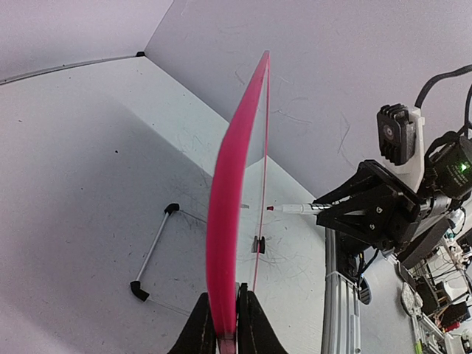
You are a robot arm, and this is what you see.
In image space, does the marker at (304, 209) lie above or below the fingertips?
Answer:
The marker at (304, 209) appears above the fingertips in the picture.
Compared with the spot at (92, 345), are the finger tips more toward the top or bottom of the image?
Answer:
The finger tips are closer to the top edge than the spot at (92, 345).
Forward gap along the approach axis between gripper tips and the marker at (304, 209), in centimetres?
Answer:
The marker at (304, 209): 12.7 centimetres.
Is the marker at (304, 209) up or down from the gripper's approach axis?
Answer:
Move down.
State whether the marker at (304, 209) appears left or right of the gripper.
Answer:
Right, that's it.
